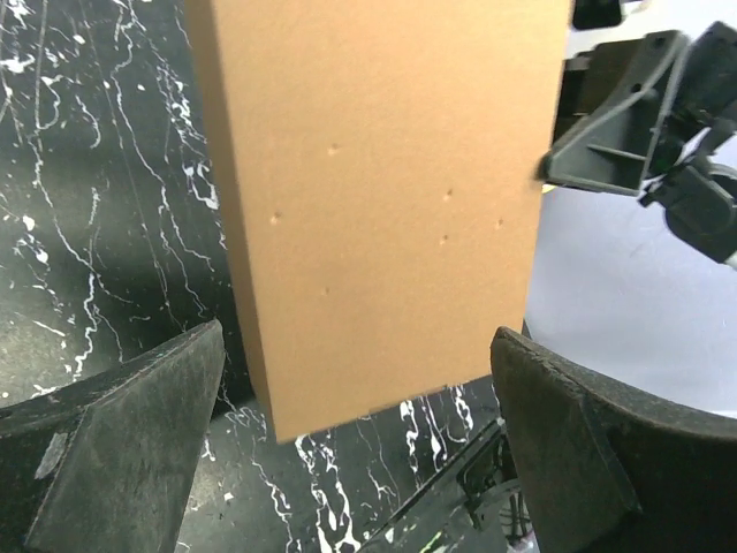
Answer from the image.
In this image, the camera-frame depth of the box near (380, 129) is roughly 22 cm.
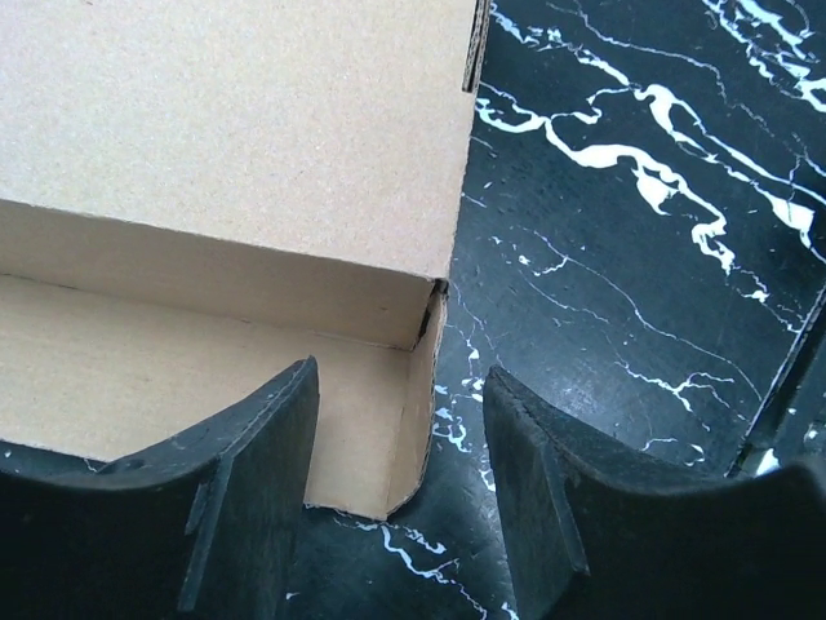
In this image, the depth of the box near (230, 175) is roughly 13 cm.
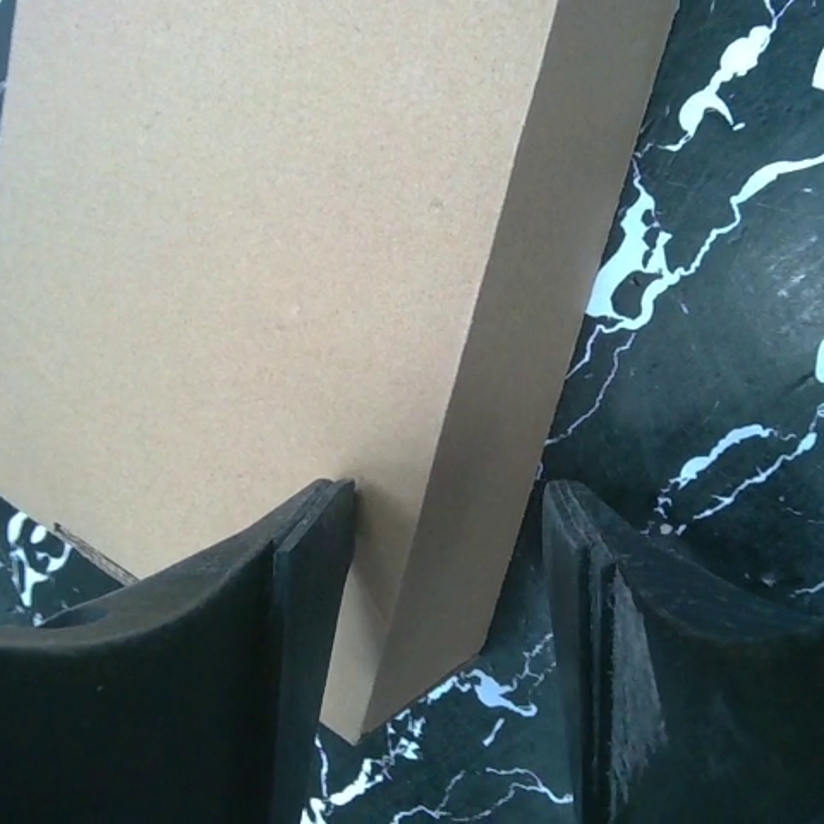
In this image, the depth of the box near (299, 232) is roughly 15 cm.
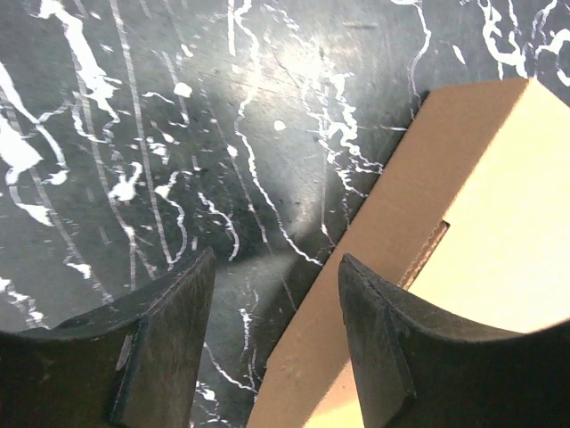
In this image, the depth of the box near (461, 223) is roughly 14 cm.
